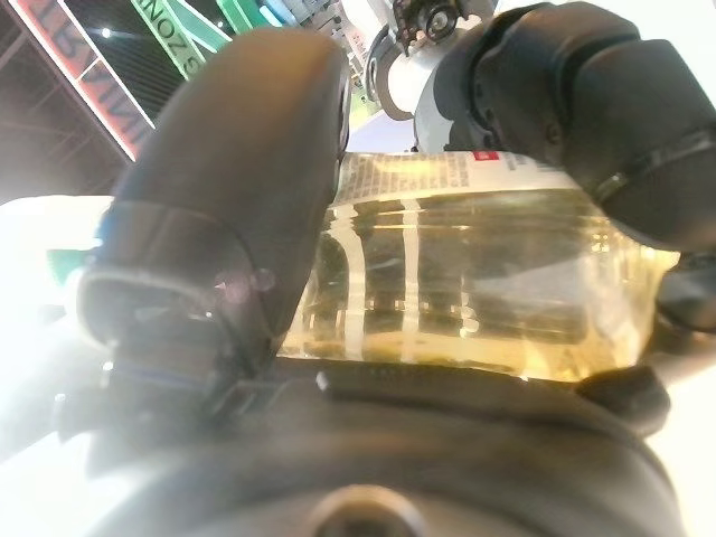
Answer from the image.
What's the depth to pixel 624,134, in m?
It's about 0.073 metres away.

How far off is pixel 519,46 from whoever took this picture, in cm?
It's 8.8 centimetres away.

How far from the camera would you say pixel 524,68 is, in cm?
Estimated at 8.8 centimetres.

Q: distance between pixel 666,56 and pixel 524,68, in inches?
~1.1 inches

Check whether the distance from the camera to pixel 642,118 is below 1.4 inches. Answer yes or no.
No

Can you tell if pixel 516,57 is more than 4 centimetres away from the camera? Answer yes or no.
Yes

